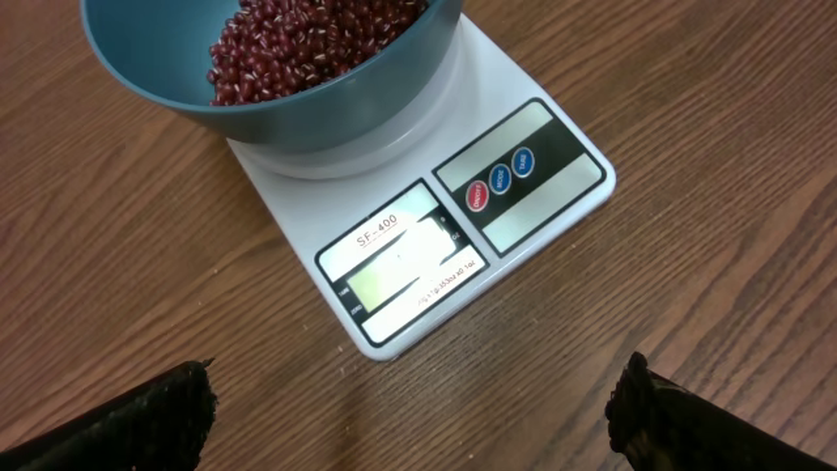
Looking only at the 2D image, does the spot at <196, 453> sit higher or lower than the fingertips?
lower
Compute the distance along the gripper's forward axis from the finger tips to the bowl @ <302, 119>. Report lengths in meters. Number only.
0.09
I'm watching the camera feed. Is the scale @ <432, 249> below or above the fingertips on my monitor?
above
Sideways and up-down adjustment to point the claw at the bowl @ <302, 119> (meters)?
left 0.04 and up 0.04
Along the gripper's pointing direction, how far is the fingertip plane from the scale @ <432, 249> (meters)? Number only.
0.11
